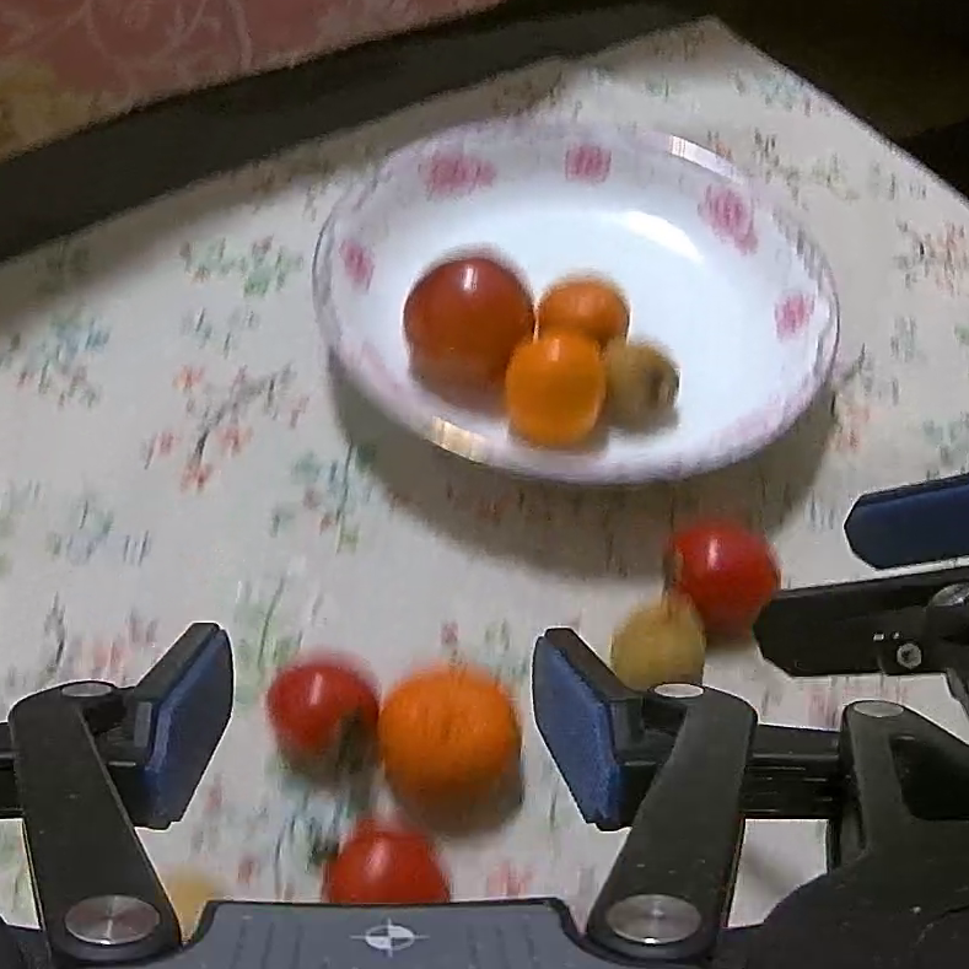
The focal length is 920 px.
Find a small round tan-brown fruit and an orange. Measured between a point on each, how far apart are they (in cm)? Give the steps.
Small round tan-brown fruit: at (660, 645), depth ≈ 22.2 cm
Orange: at (558, 378), depth ≈ 26.3 cm
Gap in the image plane ≈ 7.3 cm
Depth gap = 26.3 − 22.2 = 4.1 cm
Total distance = √(gap in the image plane² + depth gap²) = √(7.3² + 4.1²) = 8.4 cm
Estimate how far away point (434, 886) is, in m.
0.19
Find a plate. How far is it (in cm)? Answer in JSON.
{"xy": [728, 284], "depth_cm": 32.4}
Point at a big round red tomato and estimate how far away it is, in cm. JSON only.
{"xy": [721, 568], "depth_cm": 23.4}
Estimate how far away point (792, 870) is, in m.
0.20
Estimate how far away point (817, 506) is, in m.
0.27
